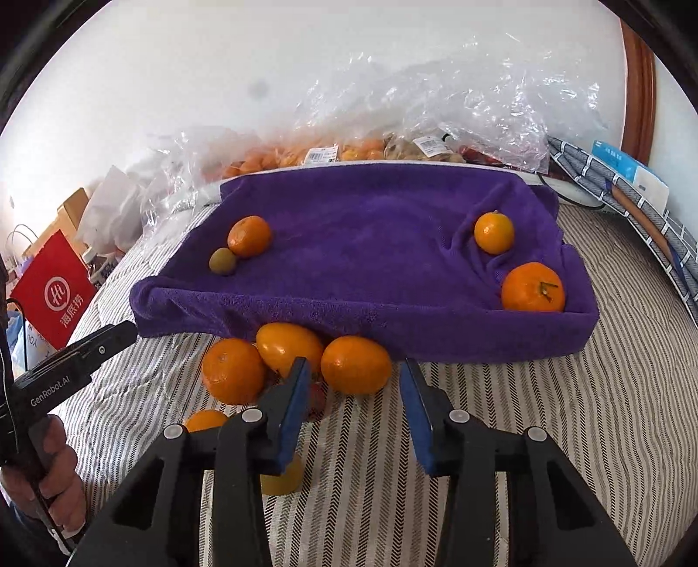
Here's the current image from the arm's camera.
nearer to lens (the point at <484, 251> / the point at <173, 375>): point at <173, 375>
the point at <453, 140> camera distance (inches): 12.1
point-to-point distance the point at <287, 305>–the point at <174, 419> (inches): 4.5
